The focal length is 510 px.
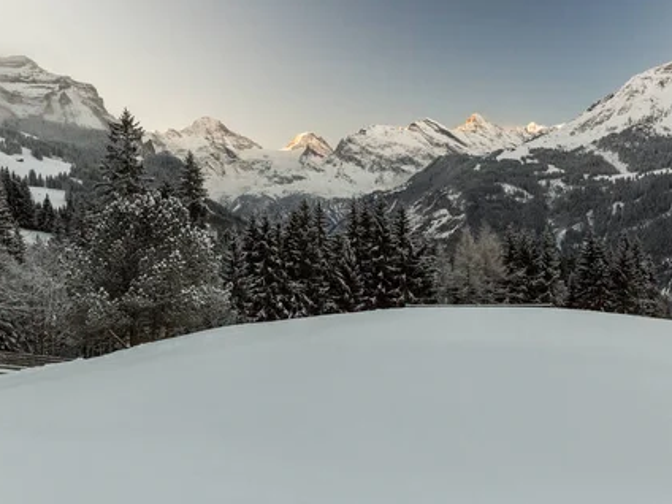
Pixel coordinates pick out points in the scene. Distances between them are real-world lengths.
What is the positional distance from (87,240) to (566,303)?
35.6 m

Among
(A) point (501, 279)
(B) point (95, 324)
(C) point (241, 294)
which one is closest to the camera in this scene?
(B) point (95, 324)

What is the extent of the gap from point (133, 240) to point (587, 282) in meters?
34.0

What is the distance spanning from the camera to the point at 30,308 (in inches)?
1437

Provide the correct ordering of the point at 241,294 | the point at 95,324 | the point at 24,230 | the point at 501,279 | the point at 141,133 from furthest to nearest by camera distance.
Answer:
the point at 24,230, the point at 501,279, the point at 241,294, the point at 141,133, the point at 95,324

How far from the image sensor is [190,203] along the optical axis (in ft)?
114

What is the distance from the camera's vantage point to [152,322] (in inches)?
935

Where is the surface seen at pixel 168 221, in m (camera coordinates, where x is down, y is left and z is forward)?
(-1.46, 7.81, 24.07)

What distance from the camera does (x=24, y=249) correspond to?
45552 millimetres

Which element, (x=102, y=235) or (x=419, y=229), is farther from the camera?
(x=419, y=229)

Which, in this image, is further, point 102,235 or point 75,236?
point 75,236

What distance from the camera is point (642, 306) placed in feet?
137

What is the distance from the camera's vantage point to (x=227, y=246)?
149ft

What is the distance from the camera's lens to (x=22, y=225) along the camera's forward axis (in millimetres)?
80233

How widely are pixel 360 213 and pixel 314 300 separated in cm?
737

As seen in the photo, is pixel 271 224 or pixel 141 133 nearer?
pixel 141 133

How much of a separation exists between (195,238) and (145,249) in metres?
2.37

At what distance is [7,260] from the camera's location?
36783mm

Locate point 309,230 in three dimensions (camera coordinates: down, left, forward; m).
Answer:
(-1.57, 1.89, 37.17)

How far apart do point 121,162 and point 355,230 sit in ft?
53.2

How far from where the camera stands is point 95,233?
24.2m

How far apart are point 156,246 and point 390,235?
17612 mm

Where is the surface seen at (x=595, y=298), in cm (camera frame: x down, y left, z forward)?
(371, -2057, 3993)
